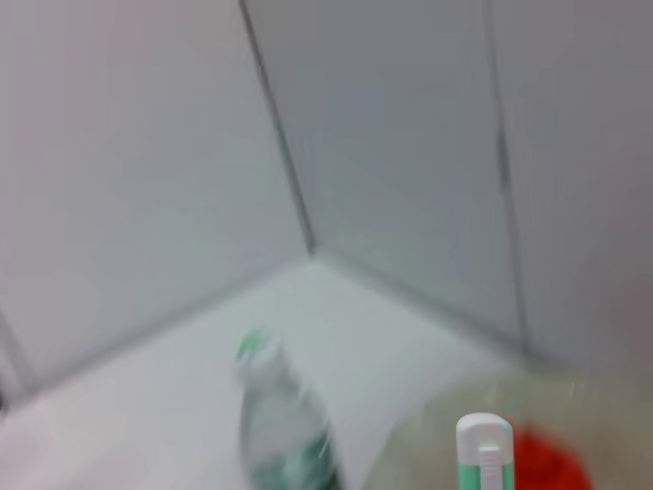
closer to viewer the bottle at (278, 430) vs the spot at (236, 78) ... The bottle at (278, 430).
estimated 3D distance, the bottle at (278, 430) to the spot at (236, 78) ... 518 mm.
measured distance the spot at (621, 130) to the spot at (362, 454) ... 324 mm.
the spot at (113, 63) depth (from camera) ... 704 mm.
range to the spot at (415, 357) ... 622 mm.
